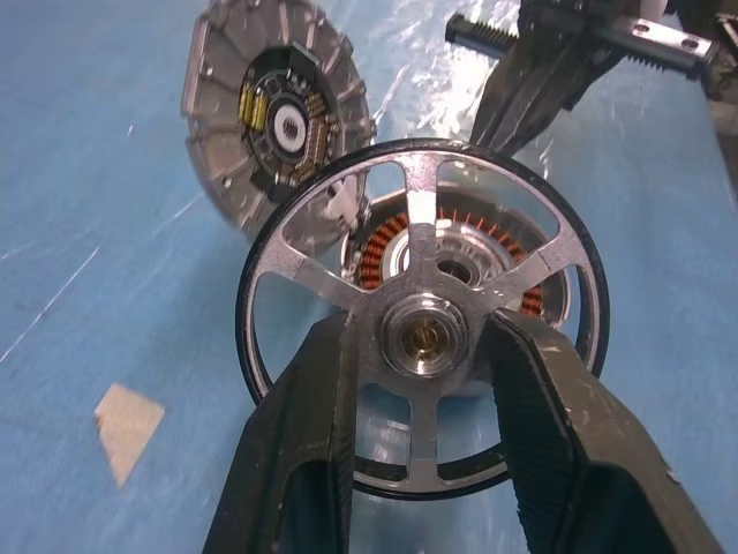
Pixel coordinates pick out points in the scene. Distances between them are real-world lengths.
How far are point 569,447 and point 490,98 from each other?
0.539 feet

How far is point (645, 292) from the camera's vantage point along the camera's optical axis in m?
0.230

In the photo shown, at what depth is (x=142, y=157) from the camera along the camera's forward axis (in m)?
0.249

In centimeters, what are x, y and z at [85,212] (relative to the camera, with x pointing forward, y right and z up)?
(22.3, -14.2, 3.4)

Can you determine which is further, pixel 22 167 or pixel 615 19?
pixel 22 167

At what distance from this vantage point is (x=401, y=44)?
350 millimetres

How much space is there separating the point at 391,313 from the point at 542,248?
36 millimetres

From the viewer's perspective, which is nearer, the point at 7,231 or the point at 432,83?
the point at 7,231

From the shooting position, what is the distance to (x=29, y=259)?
0.205 metres

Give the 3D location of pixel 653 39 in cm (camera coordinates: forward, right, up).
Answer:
(17.5, 11.1, 9.5)

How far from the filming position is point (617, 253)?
245mm

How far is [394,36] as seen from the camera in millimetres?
356

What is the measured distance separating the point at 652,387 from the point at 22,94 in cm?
38.2

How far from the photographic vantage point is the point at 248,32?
0.138 metres

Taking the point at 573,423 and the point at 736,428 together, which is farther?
the point at 736,428

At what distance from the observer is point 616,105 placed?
33.5 centimetres

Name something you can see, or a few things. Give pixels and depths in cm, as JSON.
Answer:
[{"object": "open lid", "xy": [276, 113], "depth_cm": 15.7}]
